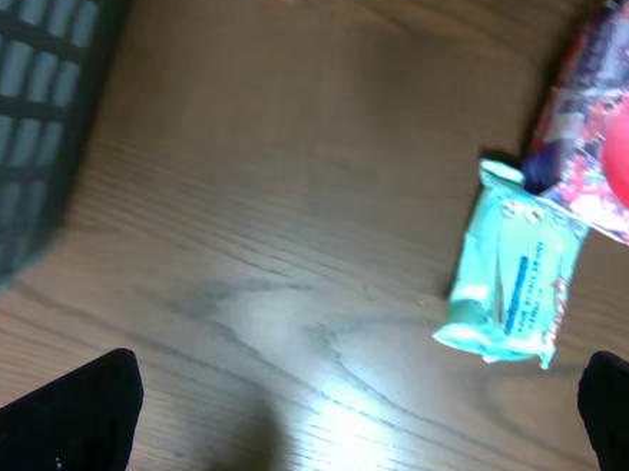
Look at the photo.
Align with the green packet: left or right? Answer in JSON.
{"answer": "right"}
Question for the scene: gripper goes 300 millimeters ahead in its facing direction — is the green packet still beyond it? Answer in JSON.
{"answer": false}
